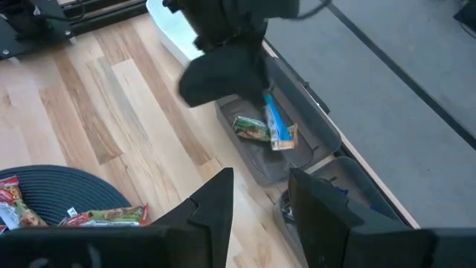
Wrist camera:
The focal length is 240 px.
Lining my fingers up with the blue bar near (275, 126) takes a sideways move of 0.05 m right.
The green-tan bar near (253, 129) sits 0.32 m from the gripper's fingertips.
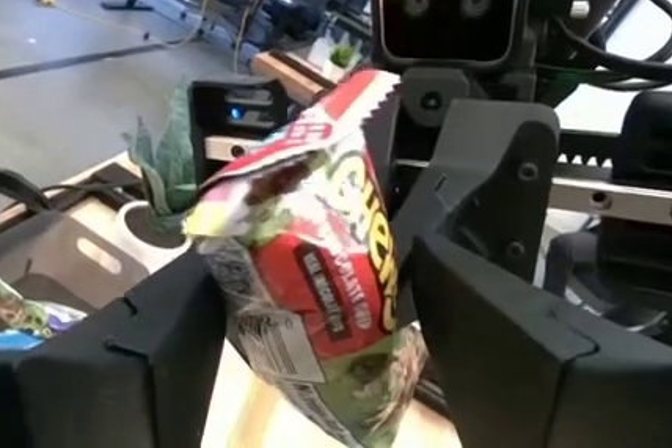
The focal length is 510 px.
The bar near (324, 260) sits 0.03 m from the gripper's fingertips.
